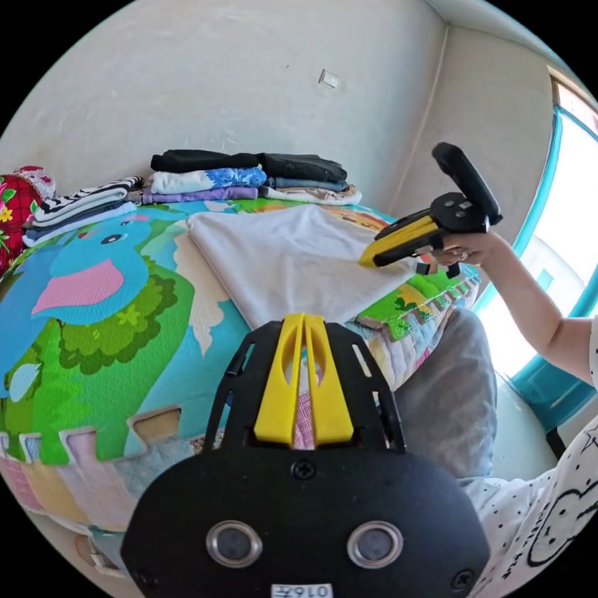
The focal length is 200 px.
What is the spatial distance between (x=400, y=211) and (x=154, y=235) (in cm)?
188.5

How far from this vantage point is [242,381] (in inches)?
3.00

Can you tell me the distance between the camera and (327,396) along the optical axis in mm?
69

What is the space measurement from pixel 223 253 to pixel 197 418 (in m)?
0.202

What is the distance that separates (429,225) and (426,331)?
0.578 ft

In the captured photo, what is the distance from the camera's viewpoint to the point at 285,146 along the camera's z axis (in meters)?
0.893

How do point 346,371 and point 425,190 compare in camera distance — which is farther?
point 425,190

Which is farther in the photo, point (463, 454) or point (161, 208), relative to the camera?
point (161, 208)

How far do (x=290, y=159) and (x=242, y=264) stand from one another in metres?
0.652

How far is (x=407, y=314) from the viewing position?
24.7 centimetres

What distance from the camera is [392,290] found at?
271 millimetres

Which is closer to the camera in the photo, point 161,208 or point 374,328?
point 374,328

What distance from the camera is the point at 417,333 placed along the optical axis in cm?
26.1

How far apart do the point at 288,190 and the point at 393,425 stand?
0.787 m

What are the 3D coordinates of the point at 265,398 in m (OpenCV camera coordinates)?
(-0.013, 0.038, 0.070)

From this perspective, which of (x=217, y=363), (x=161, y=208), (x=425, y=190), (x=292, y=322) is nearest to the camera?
(x=292, y=322)

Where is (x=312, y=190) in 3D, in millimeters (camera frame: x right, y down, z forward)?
(50, -431, 722)

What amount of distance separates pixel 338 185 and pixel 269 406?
2.882ft

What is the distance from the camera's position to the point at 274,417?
6.3cm

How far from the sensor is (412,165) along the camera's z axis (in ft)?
4.364

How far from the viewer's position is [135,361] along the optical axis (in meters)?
0.130

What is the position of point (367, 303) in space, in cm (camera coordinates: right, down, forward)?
(8.4, 0.5, 23.4)

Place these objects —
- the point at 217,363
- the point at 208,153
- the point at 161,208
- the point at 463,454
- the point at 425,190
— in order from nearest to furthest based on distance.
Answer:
1. the point at 217,363
2. the point at 463,454
3. the point at 161,208
4. the point at 208,153
5. the point at 425,190
